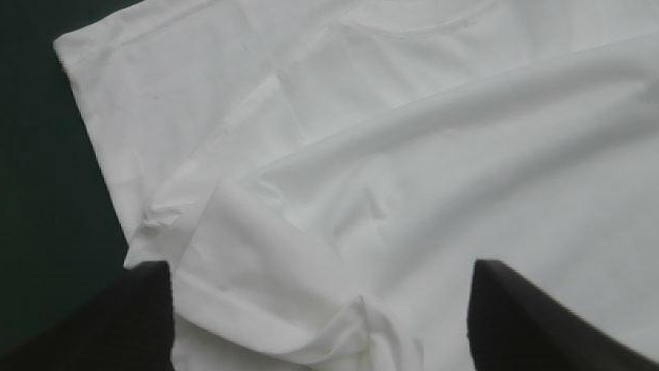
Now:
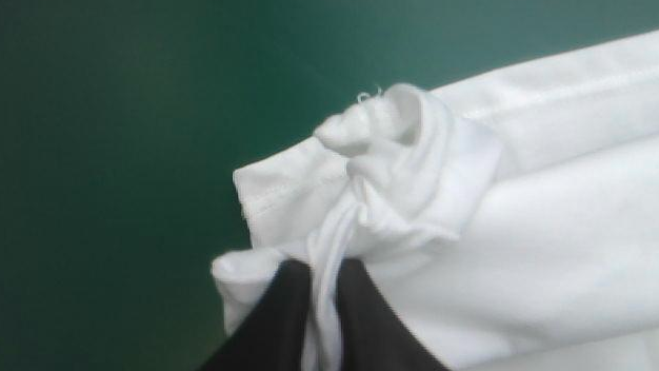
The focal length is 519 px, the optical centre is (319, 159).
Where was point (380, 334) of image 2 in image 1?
on the gripper
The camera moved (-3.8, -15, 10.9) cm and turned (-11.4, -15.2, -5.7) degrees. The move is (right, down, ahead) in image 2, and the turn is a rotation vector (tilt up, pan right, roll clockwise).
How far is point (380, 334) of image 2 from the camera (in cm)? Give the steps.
Match in image 1: it moves with the camera, so can't triangulate
Estimated depth ≈ 8.4 cm
